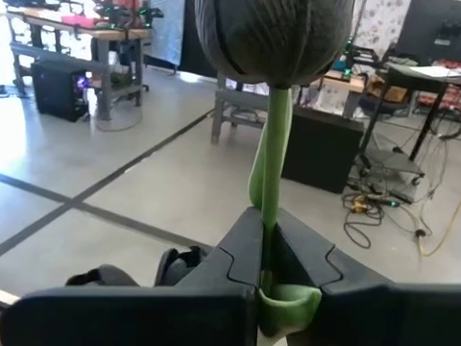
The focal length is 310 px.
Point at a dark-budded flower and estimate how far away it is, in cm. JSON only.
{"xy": [272, 39], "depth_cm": 8.0}
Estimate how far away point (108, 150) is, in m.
2.595
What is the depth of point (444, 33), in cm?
234.1
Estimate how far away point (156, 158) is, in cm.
259.6
